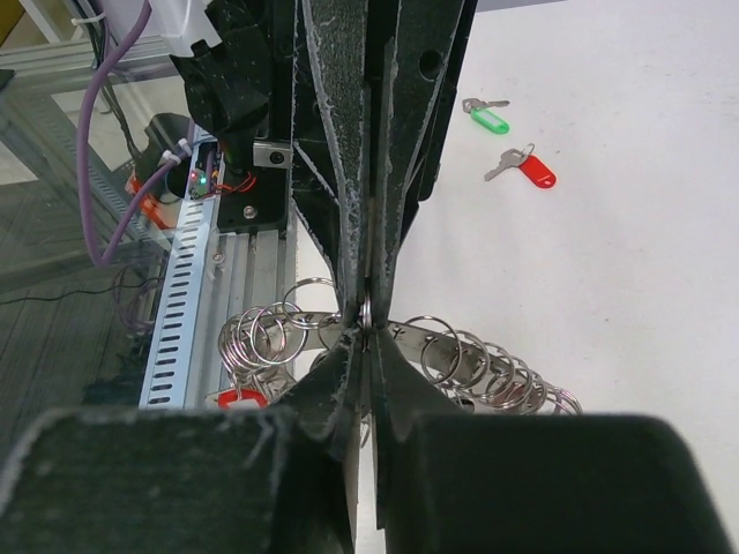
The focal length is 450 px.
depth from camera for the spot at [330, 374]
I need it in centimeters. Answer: 9.9 cm.
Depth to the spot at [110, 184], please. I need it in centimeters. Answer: 80.2 cm.
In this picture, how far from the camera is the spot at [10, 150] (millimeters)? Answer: 755 mm.
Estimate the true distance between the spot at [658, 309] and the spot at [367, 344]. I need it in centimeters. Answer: 32.4 cm.
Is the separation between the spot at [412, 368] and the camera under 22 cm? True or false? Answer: True.
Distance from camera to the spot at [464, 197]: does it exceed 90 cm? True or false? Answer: False.
